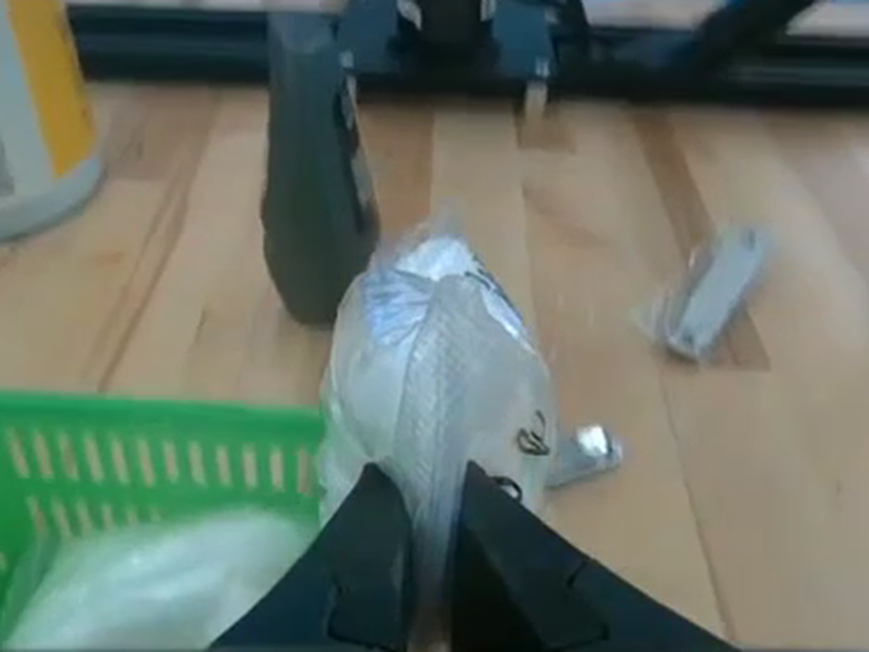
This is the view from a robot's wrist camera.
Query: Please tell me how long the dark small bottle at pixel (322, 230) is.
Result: 11.0 centimeters
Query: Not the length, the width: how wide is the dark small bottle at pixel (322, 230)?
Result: 3.4 centimeters
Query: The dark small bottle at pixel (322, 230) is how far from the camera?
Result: 26.2 centimeters
